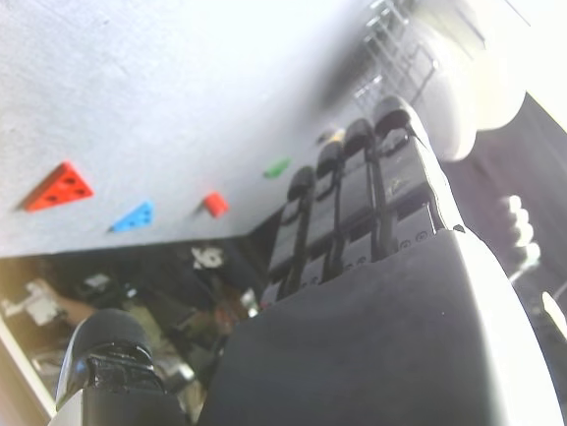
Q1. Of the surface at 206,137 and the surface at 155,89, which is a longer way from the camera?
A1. the surface at 206,137

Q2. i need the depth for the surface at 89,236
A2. ~38.1 centimetres

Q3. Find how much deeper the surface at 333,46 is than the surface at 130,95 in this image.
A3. ~12.5 centimetres

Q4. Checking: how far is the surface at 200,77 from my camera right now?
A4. ~27.5 centimetres

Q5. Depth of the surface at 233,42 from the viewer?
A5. ~26.5 centimetres

